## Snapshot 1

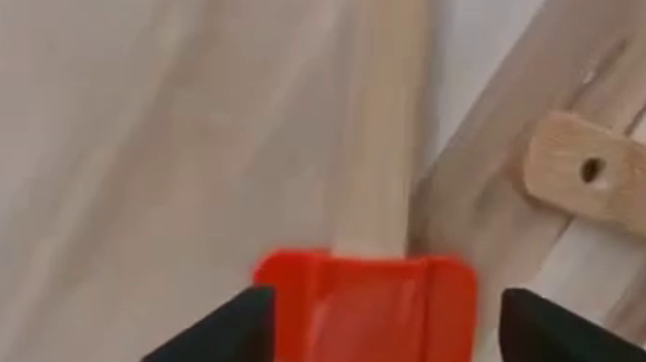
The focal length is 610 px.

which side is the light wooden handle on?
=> right
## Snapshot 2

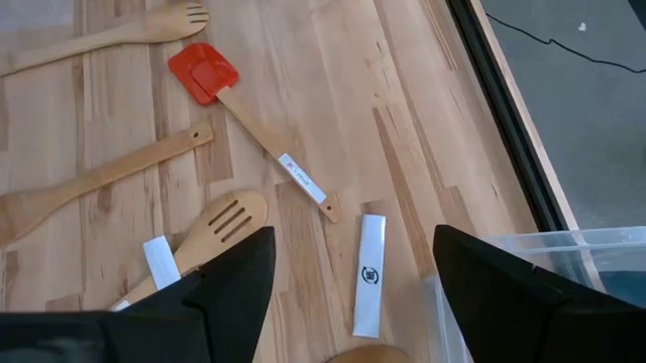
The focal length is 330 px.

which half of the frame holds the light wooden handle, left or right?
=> left
